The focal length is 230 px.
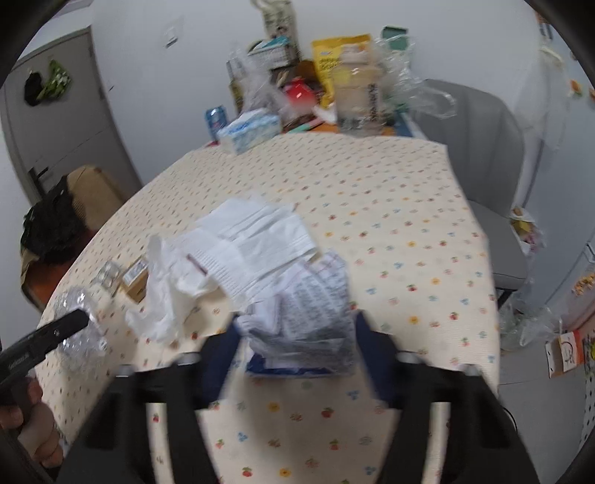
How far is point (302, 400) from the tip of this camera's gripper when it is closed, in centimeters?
6.5

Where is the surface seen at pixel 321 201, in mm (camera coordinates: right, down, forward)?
(31, -71, 294)

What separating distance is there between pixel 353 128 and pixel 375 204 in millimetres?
292

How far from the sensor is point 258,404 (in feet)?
0.451

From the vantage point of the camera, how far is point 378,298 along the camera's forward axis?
0.184 m

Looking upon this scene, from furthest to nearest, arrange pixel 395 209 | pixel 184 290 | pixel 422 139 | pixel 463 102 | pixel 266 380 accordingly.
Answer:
pixel 463 102 → pixel 422 139 → pixel 395 209 → pixel 184 290 → pixel 266 380

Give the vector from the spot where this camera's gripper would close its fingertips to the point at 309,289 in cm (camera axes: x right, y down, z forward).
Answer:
(0.5, -1.9, -1.2)

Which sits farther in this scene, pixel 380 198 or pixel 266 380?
pixel 380 198

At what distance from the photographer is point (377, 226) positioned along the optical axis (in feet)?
0.801

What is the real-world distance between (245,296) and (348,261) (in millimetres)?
102

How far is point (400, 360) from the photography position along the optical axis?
72 mm

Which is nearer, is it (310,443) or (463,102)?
(310,443)

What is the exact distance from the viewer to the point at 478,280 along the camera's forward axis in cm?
17.2

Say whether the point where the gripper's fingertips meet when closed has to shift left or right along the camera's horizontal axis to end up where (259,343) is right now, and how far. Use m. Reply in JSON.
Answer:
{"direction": "left", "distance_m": 0.020}

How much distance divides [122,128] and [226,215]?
1.818 metres

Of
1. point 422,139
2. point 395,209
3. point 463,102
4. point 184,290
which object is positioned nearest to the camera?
point 184,290

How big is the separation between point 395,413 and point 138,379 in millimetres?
151

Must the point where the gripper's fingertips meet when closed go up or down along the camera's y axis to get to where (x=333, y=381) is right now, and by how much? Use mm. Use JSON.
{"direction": "down", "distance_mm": 53}

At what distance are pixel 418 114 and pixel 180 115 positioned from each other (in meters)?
1.205

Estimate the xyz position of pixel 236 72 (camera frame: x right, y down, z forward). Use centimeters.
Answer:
(-19.4, -58.3, 53.8)

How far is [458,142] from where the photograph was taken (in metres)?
0.621

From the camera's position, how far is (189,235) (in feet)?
0.645

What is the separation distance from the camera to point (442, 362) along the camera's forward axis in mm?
133

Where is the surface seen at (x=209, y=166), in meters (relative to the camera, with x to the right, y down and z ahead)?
(-0.201, -0.204, 0.472)

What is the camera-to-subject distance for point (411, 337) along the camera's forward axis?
0.154 m

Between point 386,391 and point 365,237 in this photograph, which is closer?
point 386,391
